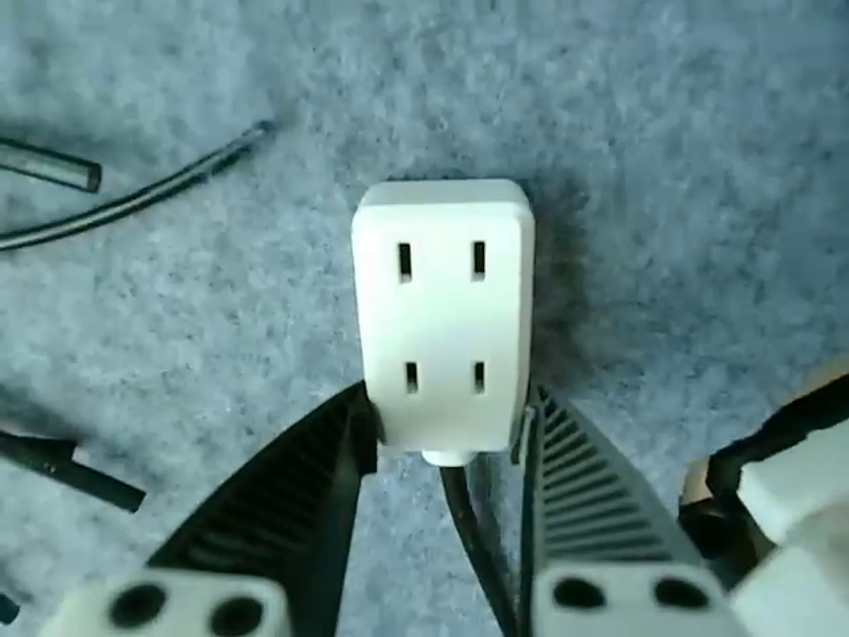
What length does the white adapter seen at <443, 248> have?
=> 5.7 cm
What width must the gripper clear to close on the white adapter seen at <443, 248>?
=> 3.0 cm
